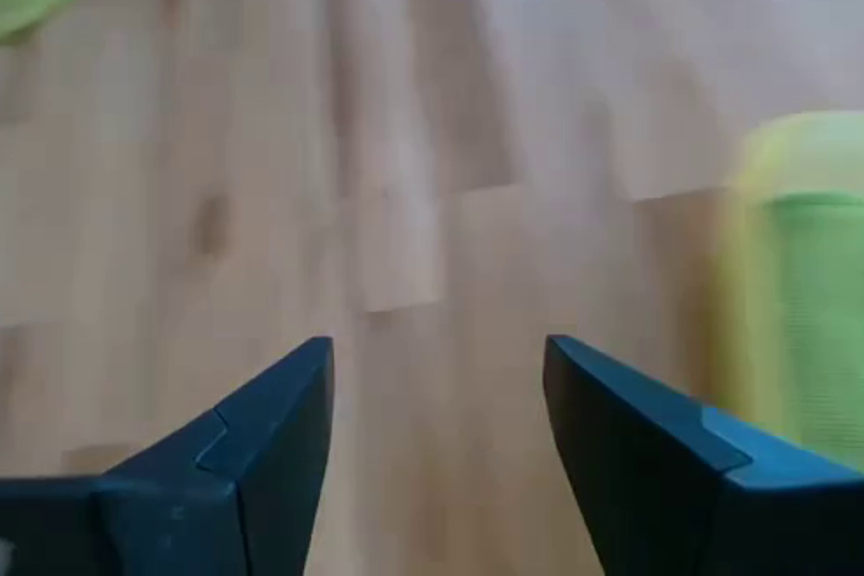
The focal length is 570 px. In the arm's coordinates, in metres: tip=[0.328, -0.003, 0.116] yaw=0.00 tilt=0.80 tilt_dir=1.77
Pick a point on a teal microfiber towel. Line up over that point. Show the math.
Teal microfiber towel: pixel (857, 377)
Spot straight below the gripper: (475, 440)
Gap right in the image: about 0.121 m
Gap up in the image: about 0.012 m
Image right, in the arm's axes = (cos(yaw), sin(yaw)) = (cos(0.00), sin(0.00)) = (1.000, 0.000)
Image up, in the arm's axes = (-sin(yaw), cos(yaw)) = (0.000, 1.000)
Move = gap right * image right + gap up * image up = 0.121 * (1.000, 0.000) + 0.012 * (0.000, 1.000) = (0.121, 0.012) m
Goal = tip + move = (0.328, -0.003) + (0.121, 0.012) = (0.449, 0.009) m
Distance to move = sqrt(0.121^2 + 0.012^2) = 0.122 m
Lined up before the move (within 0.02 m)? 0.122 >= 0.02, so no
